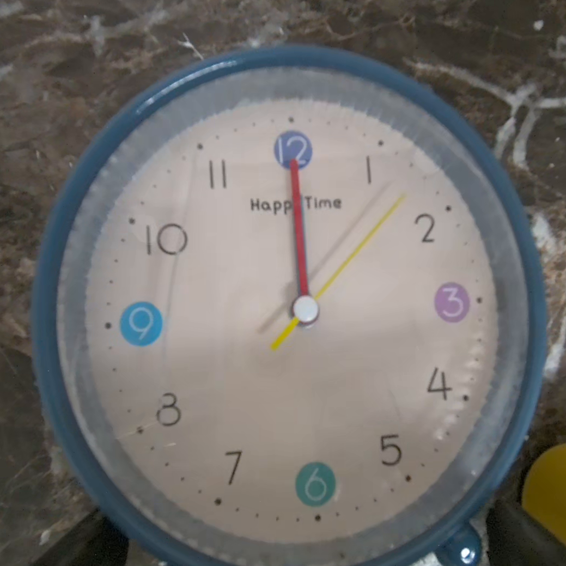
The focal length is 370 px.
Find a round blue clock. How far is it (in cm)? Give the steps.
Position in the image: (291, 318)
Edge pixels: (35, 366), (541, 279)
Apparent span = sqrt((541 - 35)^2 + (366 - 279)^2) = 513 px
Physical span: about 12.5 cm
Distance from the camera = focal length * physical span / apparent span = 370 * 12.5 / 513 = 9.0 cm
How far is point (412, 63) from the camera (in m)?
0.135
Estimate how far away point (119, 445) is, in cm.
8.6
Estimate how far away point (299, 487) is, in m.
0.089
